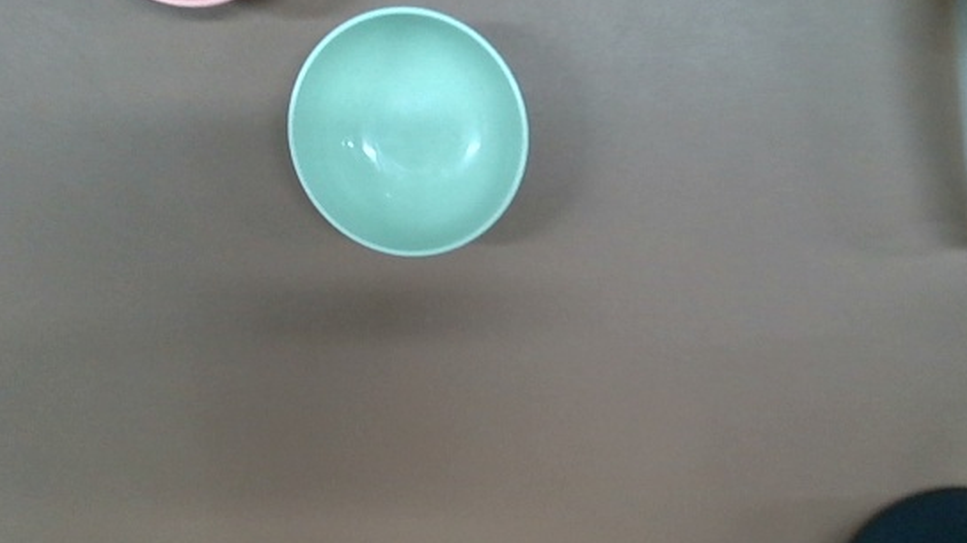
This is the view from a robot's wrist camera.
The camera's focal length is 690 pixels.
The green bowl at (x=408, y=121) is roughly 13.7 cm across.
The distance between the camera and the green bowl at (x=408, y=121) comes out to 42.3 cm.
